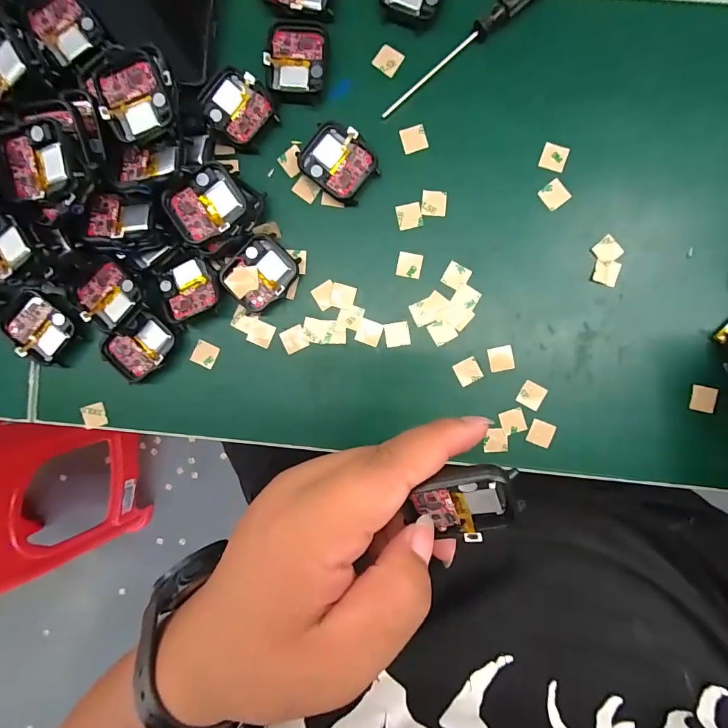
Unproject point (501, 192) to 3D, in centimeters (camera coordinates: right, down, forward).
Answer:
(8.7, -10.8, 24.8)

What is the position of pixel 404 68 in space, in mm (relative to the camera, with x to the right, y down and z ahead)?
(26, -186, 248)

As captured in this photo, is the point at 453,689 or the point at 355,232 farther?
the point at 355,232

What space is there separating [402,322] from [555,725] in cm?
21.0

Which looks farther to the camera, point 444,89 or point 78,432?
point 78,432

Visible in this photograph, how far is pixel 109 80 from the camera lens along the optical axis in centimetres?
22.0

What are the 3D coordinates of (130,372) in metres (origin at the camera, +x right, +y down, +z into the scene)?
(-0.150, 0.006, 0.253)

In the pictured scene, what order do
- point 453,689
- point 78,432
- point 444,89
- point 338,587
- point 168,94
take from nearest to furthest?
point 338,587, point 453,689, point 168,94, point 444,89, point 78,432

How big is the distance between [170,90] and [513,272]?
8.99 inches

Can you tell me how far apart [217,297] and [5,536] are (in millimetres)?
705

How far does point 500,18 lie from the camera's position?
0.775 feet

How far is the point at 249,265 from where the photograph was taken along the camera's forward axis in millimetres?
248

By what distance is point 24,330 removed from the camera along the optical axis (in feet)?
0.827

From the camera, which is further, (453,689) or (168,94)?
(168,94)

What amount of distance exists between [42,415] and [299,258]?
8.13 inches

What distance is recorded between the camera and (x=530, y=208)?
0.249 metres

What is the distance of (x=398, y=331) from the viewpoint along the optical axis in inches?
10.00

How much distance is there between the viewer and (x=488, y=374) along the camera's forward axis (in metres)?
0.253

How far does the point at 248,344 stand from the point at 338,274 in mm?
74

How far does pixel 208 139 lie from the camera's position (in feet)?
0.769

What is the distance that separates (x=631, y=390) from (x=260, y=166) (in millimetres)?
279

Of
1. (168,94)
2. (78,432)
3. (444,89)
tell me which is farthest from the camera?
(78,432)

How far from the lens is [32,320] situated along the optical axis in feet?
0.831
